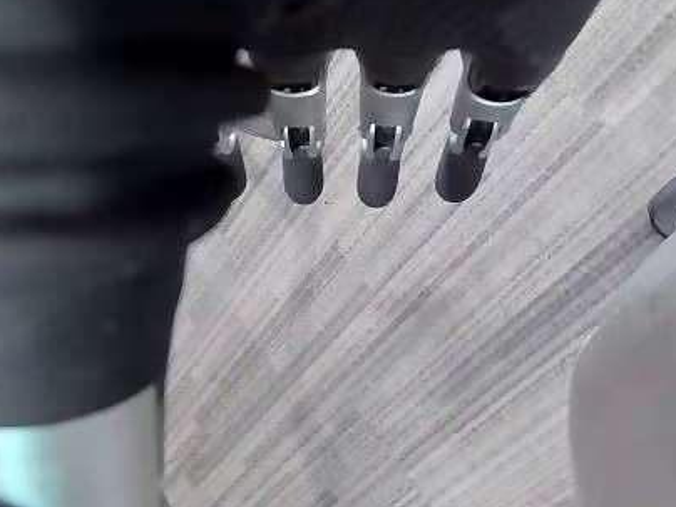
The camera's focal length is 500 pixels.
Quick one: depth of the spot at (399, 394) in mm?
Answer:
654 millimeters
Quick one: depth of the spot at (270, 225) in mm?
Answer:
733 millimeters
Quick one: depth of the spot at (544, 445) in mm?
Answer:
575 millimeters
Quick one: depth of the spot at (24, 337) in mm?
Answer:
52 millimeters
